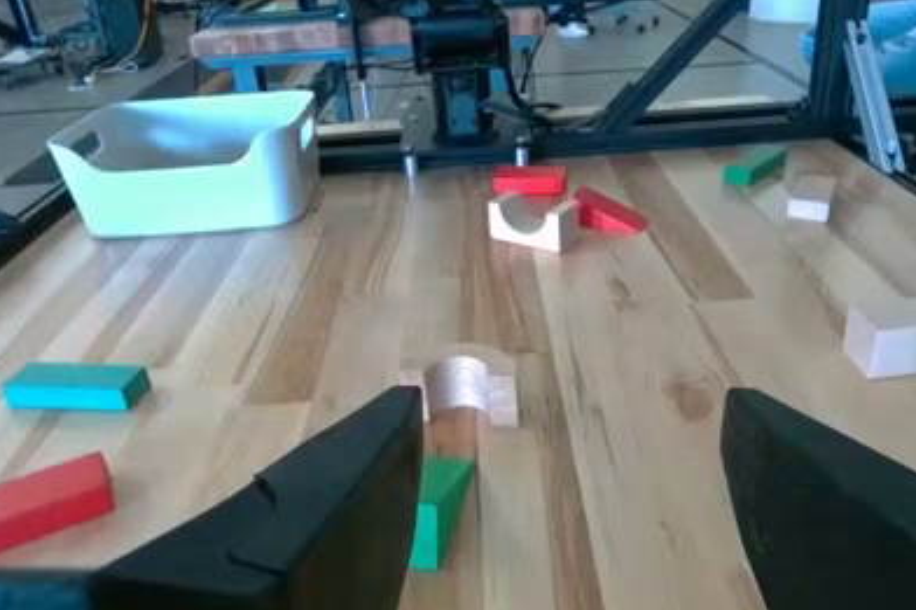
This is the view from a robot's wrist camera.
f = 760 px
Input: With image rows numbered from the top starting at zero, is the row number of the red block at (10, 513) larger than that of the wood block at (910, 335)?
Output: Yes.
Input: If tape were laid horizontally from the left edge of the picture, which would it reach only using more tape, the wood block at (910, 335) or the red block at (10, 513)?
Output: The wood block.
Input: If the image were flipped top-to-bottom, would the wood block at (910, 335) lie to the left or right of the red block at (10, 513)?
Output: Right.
